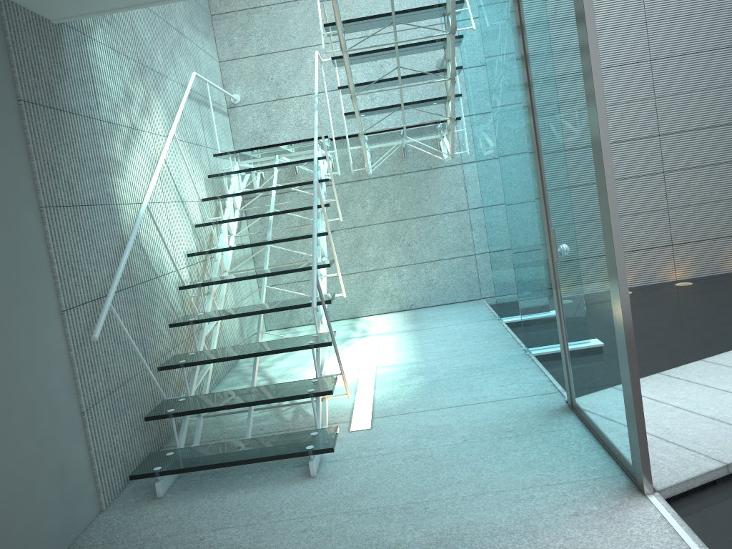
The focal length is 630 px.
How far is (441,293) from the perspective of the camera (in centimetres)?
566

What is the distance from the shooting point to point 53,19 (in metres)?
2.68

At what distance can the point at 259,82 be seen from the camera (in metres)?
5.55

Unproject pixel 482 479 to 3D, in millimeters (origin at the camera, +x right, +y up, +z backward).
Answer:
(417, -810, -2262)

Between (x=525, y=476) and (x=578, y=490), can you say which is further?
(x=525, y=476)

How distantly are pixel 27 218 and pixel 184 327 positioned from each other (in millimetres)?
1515

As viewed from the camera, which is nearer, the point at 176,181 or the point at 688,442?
the point at 688,442

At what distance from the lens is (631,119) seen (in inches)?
208

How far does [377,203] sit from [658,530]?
4070 millimetres

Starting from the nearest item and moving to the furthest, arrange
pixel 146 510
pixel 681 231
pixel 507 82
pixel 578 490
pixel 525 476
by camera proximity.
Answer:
pixel 578 490
pixel 525 476
pixel 146 510
pixel 507 82
pixel 681 231

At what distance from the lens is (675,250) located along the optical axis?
5383 mm

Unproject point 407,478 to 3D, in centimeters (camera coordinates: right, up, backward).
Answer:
(16, -84, -236)

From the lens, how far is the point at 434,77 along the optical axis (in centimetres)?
432

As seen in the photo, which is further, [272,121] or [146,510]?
[272,121]

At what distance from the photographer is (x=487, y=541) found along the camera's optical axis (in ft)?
6.14

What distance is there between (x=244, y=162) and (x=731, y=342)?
338cm

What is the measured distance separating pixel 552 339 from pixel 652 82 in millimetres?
3262

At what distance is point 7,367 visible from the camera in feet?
6.79

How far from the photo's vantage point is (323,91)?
218 inches

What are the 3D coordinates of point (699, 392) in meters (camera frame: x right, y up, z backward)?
(1.44, -0.60, -2.74)

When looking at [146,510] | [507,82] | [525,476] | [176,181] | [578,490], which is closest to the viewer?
[578,490]

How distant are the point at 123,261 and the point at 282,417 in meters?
1.14

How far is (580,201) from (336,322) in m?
3.67
